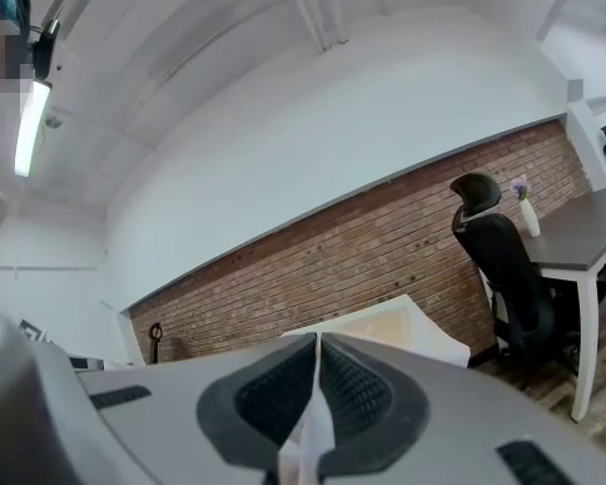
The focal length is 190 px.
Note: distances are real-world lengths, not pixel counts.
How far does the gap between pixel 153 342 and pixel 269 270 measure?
4.693 feet

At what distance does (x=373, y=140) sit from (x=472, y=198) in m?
0.72

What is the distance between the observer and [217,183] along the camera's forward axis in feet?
4.94

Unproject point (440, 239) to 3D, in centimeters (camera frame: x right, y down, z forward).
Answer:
(88.5, -1.7, 105.3)

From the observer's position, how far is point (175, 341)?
5.938ft

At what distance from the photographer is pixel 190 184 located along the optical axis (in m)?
1.63

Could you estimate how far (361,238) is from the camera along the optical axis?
4.031 feet

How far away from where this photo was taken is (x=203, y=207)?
1.54 meters

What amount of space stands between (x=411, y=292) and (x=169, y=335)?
98.21 inches

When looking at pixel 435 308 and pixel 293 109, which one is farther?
pixel 293 109

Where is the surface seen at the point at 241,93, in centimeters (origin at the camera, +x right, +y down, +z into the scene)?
(-62.1, -143.5, 153.3)

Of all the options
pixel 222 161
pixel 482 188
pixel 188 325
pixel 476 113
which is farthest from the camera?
pixel 188 325

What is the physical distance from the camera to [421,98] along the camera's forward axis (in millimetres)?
1000

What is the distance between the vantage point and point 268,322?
1.42 meters

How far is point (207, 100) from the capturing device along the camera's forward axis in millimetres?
1696

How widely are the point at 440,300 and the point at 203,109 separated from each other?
2752 millimetres

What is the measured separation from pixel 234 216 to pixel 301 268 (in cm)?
64.4

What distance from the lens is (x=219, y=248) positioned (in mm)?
1453

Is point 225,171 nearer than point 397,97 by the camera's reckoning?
No

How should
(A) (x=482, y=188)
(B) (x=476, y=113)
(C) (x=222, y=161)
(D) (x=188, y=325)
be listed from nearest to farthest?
(A) (x=482, y=188)
(B) (x=476, y=113)
(C) (x=222, y=161)
(D) (x=188, y=325)

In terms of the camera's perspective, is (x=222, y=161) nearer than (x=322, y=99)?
No

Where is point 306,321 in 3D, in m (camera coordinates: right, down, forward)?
(0.018, 0.574, 1.320)

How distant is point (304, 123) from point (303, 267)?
1.06 meters
